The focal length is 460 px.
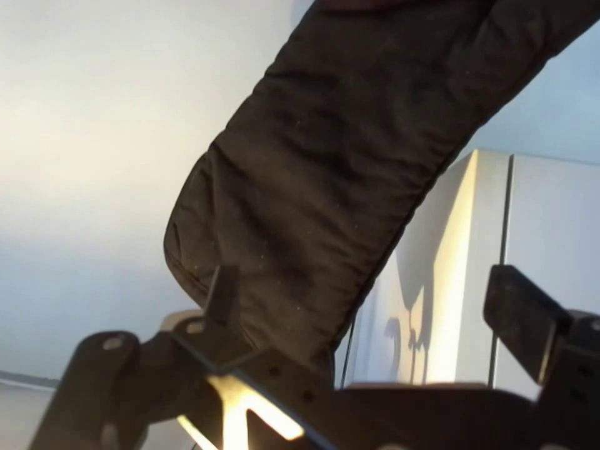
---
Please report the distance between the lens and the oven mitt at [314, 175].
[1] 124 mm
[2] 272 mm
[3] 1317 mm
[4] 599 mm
2
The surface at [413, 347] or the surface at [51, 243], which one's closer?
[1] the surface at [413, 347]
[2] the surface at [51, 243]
1
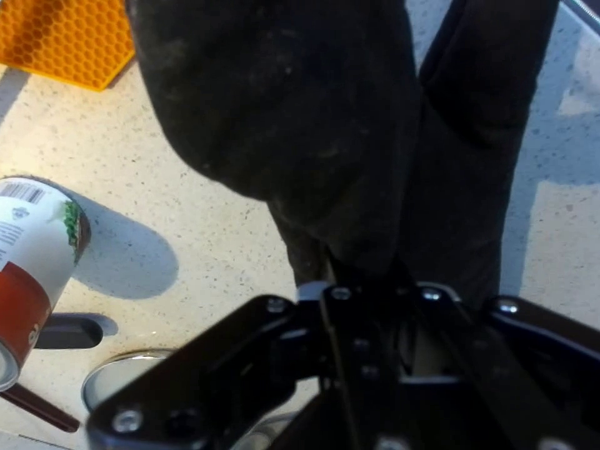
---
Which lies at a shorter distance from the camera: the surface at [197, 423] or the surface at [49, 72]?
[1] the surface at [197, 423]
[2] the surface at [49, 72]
1
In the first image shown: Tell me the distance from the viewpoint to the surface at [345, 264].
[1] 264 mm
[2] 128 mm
1
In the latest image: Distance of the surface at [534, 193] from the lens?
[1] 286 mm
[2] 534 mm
1
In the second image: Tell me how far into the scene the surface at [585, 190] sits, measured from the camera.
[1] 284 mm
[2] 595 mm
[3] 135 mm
1
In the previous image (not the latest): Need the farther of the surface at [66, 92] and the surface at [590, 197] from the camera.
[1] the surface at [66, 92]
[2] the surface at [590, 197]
1
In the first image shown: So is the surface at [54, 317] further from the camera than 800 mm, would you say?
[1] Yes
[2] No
2
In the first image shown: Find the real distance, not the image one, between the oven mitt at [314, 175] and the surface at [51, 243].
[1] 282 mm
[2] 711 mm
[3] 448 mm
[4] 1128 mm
3
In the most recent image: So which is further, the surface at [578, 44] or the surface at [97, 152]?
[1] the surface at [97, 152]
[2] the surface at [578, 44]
1
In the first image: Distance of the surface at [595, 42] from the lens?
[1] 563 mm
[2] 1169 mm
1
